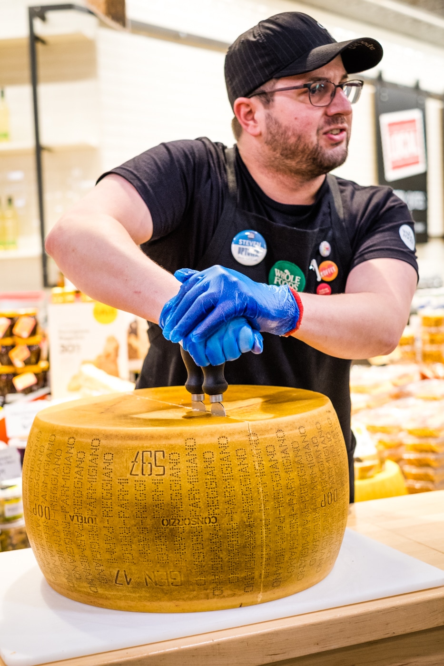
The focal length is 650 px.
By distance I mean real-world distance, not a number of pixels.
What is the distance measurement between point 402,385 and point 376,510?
231 cm

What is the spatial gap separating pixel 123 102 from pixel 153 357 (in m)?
2.73

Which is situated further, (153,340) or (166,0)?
(166,0)

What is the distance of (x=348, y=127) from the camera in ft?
4.82

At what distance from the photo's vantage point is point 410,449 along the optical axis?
2.80 metres

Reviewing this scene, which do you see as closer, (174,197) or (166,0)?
(174,197)

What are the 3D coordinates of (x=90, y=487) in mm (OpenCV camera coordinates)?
(-162, 191, 796)

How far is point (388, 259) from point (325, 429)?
65 centimetres

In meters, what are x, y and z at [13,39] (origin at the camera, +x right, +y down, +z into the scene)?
(-1.16, -1.63, 3.58)

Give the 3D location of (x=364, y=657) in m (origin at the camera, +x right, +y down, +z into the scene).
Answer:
(0.18, 0.41, 0.81)

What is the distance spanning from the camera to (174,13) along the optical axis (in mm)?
3951

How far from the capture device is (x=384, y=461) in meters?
2.37

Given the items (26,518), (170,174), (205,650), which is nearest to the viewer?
(205,650)

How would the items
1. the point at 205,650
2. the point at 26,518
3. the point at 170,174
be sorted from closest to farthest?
the point at 205,650, the point at 26,518, the point at 170,174

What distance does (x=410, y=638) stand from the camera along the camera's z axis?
32.8 inches

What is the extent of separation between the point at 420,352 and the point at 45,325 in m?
2.11

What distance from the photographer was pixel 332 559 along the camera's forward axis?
2.98ft

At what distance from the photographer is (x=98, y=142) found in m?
3.65

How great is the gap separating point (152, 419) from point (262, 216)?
2.44 ft

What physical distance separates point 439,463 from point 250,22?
3.09m

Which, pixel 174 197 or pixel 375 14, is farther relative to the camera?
pixel 375 14

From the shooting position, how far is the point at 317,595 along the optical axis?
838 mm

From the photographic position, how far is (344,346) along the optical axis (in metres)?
1.25
